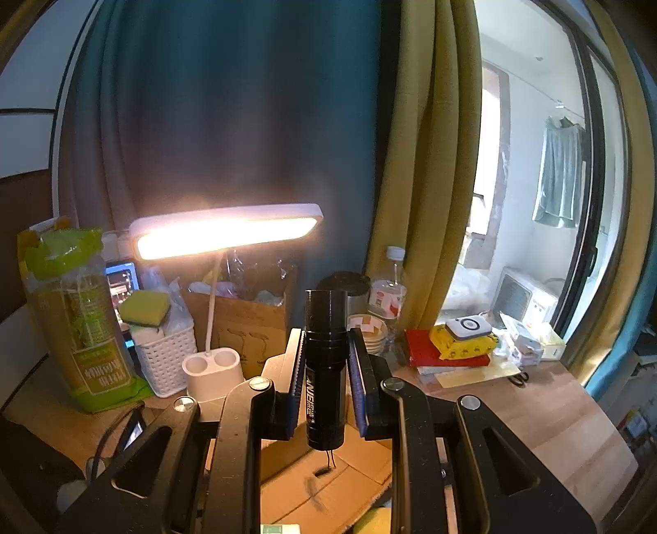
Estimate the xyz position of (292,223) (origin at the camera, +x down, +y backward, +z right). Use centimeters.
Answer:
(-3.6, -20.2, -2.6)

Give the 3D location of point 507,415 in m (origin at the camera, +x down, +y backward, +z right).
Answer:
(0.260, -0.305, 0.325)

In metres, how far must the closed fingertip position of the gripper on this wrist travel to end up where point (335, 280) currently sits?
0.308

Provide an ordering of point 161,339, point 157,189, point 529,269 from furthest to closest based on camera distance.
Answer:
1. point 529,269
2. point 157,189
3. point 161,339

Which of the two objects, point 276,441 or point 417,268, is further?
point 417,268

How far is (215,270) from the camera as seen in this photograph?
255 mm

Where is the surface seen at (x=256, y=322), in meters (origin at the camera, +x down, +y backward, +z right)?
(0.076, -0.348, -0.098)

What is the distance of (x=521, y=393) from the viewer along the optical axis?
346 mm

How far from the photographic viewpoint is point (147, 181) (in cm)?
38.5

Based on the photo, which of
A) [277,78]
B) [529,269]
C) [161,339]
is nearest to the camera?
[161,339]

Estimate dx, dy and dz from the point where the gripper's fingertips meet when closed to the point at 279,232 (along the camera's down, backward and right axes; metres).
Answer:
(-0.067, -0.077, -0.038)

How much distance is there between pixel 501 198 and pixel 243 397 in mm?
2440

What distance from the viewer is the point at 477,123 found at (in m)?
0.324

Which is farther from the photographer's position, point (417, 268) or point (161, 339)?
point (417, 268)

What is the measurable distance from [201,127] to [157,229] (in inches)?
12.83

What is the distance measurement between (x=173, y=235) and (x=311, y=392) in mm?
127

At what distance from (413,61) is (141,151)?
51.0 centimetres

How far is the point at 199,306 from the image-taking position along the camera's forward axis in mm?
336

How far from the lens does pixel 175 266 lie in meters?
0.379

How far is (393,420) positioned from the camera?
6.4 cm

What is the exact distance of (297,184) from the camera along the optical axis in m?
0.386

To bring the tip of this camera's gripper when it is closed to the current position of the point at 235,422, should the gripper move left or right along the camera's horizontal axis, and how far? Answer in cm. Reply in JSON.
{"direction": "left", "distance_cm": 2.6}

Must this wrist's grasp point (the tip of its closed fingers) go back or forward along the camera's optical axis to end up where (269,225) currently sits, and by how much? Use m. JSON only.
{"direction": "forward", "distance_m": 0.059}

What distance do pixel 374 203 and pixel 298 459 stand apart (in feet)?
1.342

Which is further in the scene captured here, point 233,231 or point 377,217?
point 377,217

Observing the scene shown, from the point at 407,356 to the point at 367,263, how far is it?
0.201 metres

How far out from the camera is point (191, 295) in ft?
1.071
